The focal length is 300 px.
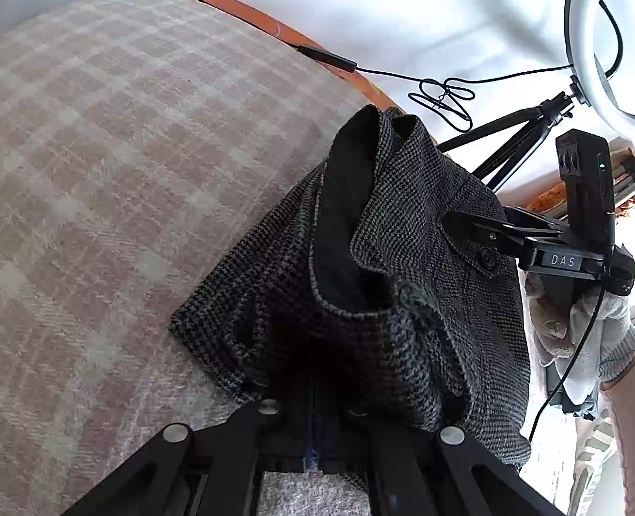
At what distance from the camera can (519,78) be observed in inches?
9.88

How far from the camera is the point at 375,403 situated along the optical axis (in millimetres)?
77

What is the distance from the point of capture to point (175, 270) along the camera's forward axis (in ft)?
0.337

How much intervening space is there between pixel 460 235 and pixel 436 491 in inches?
5.85

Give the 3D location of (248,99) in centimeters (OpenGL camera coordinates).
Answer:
(-4.4, 10.4, -17.2)

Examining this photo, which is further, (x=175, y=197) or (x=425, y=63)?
(x=425, y=63)

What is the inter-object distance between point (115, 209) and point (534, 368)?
1.399 feet

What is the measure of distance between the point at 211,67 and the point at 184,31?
0.060 m

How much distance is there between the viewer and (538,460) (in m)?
0.254

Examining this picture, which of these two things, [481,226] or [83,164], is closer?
[83,164]

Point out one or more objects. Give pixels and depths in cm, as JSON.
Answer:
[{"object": "pink-and-cream checked blanket", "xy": [85, 176], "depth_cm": 9.3}]

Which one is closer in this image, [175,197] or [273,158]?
[175,197]

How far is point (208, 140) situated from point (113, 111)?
55 millimetres

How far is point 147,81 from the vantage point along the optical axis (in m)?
0.131

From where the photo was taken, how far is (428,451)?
6.2 centimetres

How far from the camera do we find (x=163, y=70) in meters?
0.141

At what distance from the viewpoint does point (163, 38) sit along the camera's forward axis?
154 mm

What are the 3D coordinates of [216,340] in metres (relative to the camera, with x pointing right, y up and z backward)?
(-0.035, -0.028, -0.097)
